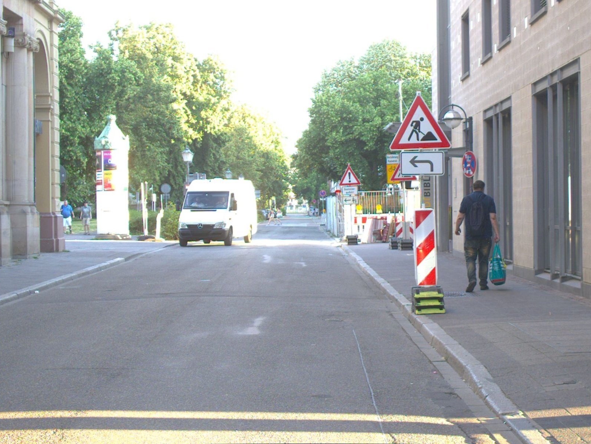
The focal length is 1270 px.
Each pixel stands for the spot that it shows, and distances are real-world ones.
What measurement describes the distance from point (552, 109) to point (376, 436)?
553 inches

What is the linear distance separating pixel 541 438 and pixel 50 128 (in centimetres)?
3009

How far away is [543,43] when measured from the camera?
2169cm

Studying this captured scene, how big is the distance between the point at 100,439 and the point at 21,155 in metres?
25.9

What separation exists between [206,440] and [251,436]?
31 centimetres

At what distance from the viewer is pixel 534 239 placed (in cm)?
2275

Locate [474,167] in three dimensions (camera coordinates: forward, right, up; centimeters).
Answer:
(2901, 409, 125)

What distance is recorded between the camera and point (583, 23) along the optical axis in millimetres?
18537

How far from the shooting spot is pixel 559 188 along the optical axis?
2157 cm

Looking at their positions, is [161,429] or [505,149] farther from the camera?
[505,149]

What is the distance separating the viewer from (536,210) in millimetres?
22753

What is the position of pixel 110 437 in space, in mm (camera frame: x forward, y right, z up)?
(8294, -1206, -1400)

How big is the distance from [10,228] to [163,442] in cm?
2296

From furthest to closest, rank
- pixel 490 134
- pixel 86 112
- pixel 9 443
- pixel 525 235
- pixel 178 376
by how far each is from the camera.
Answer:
1. pixel 86 112
2. pixel 490 134
3. pixel 525 235
4. pixel 178 376
5. pixel 9 443

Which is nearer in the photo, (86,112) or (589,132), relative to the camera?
(589,132)

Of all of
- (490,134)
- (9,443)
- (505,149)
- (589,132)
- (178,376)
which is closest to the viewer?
(9,443)

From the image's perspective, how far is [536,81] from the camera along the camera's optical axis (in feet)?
74.0

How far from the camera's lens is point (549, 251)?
21765mm

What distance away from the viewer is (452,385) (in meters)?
11.1

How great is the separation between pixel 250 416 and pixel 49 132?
29082mm

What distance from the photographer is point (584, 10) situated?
1842 cm

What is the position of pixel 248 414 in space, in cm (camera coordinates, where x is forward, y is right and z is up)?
(929, -35, -140)
